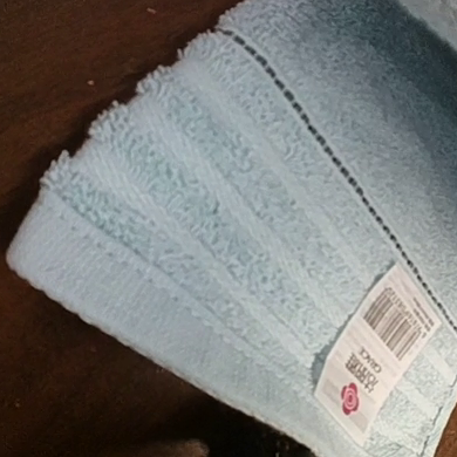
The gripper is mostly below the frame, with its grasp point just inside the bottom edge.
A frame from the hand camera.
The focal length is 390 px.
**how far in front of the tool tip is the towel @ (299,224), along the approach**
2.0 cm.

